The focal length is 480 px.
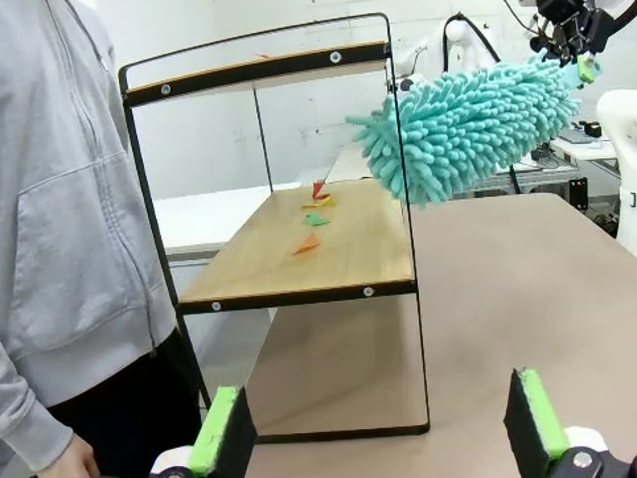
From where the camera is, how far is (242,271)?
1.419ft

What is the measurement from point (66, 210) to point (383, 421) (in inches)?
15.97

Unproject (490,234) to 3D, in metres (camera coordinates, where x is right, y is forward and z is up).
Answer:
(0.330, 0.881, 0.010)

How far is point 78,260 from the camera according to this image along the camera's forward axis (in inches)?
19.83

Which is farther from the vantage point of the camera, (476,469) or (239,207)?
(239,207)

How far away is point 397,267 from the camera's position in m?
0.39

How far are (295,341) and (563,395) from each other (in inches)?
13.38

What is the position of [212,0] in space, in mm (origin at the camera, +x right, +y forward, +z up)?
(-843, 3366, 1852)

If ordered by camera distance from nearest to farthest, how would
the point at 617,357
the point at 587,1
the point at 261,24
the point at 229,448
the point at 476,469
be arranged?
the point at 229,448, the point at 476,469, the point at 617,357, the point at 587,1, the point at 261,24

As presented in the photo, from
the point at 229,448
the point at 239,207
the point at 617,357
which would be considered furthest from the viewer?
the point at 239,207

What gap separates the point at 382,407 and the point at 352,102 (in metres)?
3.33

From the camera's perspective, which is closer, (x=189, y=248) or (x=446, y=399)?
(x=446, y=399)

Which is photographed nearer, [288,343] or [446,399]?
[446,399]

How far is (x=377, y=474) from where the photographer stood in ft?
1.23

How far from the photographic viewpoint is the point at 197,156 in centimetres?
286.4

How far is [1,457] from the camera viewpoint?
1.55m

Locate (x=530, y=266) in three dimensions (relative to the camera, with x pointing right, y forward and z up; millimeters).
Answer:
(338, 715, -43)

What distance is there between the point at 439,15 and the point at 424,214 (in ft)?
9.45

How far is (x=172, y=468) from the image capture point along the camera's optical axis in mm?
101

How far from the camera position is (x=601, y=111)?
3.045 ft

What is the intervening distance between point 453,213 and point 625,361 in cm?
62.3

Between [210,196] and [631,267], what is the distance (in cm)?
133.4

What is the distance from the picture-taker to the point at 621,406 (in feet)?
1.25
